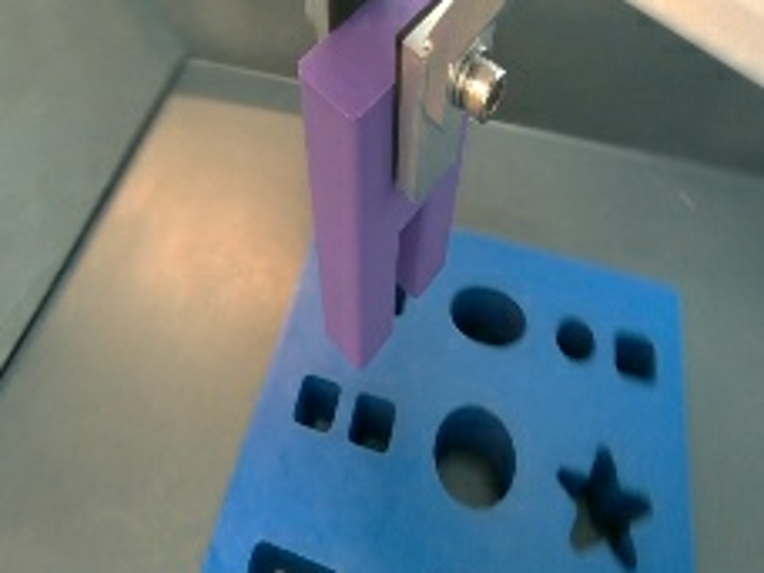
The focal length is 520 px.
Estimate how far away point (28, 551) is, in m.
0.312
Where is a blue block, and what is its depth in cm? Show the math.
Location: (544, 390)
Endpoints: (242, 452), (685, 452)
Size in pixels = 685 - 242 = 443 px
Actual size ≈ 23.3 cm
Depth = focal length * actual size / size in pixels = 520 * 23.3 / 443 = 27.3 cm
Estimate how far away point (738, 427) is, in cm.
32.3
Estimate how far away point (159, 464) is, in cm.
33.3
